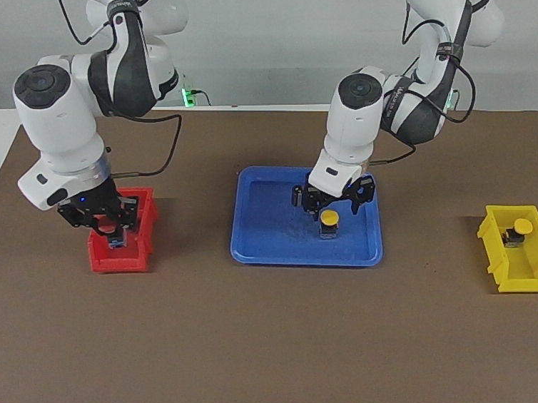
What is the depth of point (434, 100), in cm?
71.7
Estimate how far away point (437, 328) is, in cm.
89.0
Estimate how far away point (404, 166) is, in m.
1.136
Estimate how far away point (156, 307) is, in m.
0.903
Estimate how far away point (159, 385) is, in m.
0.819
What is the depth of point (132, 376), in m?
0.824
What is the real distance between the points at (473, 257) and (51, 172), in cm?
84.7
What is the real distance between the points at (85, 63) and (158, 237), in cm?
46.1
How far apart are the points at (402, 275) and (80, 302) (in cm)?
68.1
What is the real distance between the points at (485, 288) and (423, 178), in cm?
30.8
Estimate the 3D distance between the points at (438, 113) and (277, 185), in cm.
47.6
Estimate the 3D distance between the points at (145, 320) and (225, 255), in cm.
20.9
